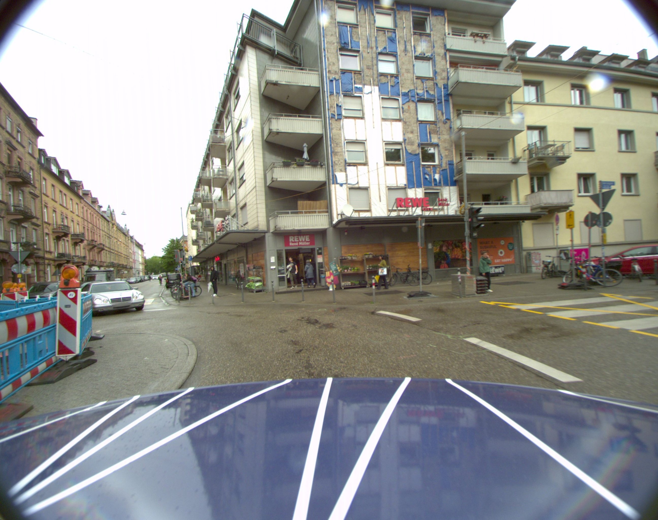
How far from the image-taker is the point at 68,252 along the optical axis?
32.6 m

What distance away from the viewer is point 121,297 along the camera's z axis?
10159 millimetres

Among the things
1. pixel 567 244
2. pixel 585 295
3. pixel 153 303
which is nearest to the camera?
pixel 585 295

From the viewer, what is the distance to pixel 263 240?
540 inches

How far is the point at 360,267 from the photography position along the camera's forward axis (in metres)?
13.3

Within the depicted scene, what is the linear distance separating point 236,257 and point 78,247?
3593 centimetres

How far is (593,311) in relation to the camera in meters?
6.21

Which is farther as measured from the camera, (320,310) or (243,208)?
(243,208)

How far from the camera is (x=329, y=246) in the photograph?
13093mm

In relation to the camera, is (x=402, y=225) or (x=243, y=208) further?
(x=243, y=208)

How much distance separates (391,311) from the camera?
25.0 ft

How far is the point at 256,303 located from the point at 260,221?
196 inches

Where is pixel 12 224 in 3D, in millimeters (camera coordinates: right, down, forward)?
(-29140, -3455, 21185)

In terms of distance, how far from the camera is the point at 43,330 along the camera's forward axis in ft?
11.4

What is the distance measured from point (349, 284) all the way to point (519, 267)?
11.6 m

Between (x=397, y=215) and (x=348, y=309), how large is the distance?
772 cm

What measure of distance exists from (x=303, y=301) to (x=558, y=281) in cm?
1297

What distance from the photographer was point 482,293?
824cm

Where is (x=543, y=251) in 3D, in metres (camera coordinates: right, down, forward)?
(14.41, -0.73, 15.63)

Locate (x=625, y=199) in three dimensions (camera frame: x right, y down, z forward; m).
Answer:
(21.68, -4.59, 16.99)

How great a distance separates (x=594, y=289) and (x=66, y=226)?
49.7m

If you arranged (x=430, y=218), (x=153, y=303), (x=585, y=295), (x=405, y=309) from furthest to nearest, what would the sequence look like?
(x=153, y=303) > (x=430, y=218) > (x=585, y=295) > (x=405, y=309)

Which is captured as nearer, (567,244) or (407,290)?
(407,290)
